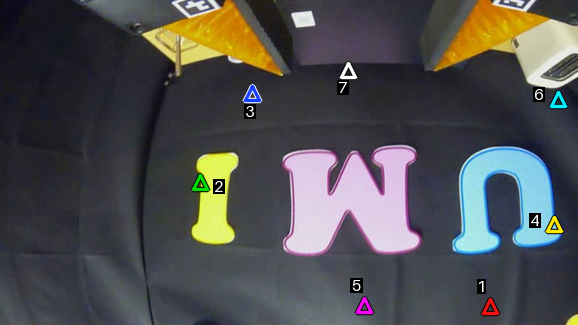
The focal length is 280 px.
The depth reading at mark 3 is 0.900 metres.
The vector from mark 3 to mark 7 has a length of 0.317 metres.
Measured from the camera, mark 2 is 0.906 metres away.
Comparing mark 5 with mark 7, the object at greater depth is mark 7.
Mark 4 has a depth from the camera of 0.504 metres.
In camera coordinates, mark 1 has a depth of 0.529 metres.
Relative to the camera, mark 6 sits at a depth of 0.537 metres.
